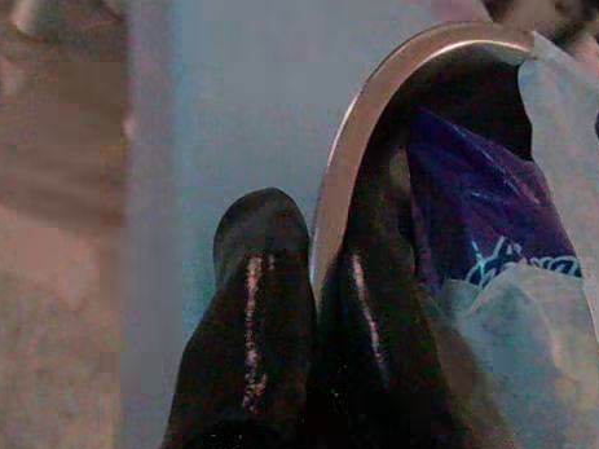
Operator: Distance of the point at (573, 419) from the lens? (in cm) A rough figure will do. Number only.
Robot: 10
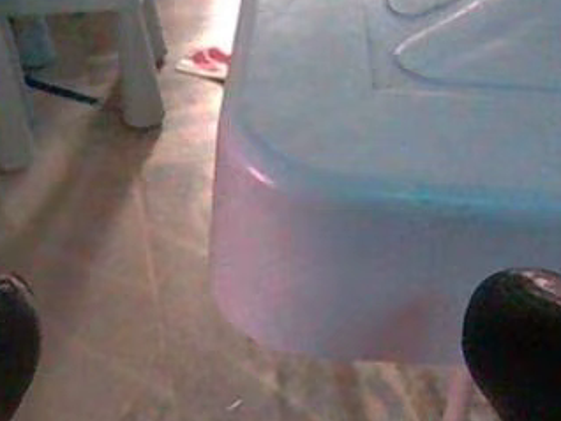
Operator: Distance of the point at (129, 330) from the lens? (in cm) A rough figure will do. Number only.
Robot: 101
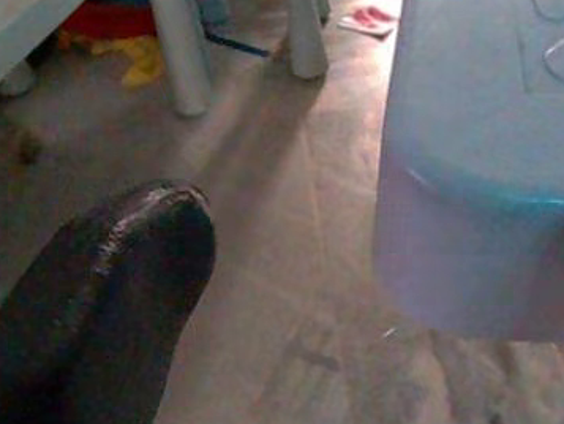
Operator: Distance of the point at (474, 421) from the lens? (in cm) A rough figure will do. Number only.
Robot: 84
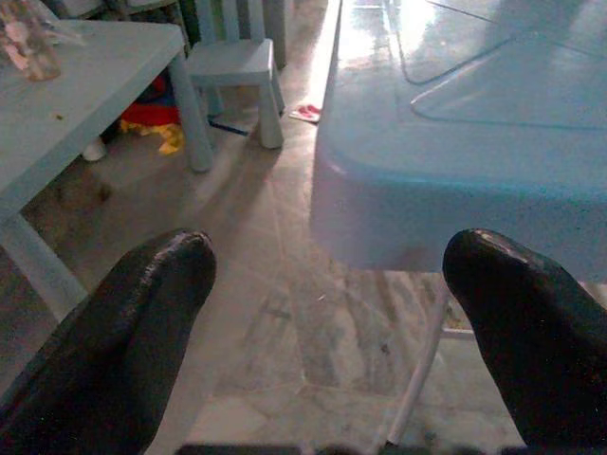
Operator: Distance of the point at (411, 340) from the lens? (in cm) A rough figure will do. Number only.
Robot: 88
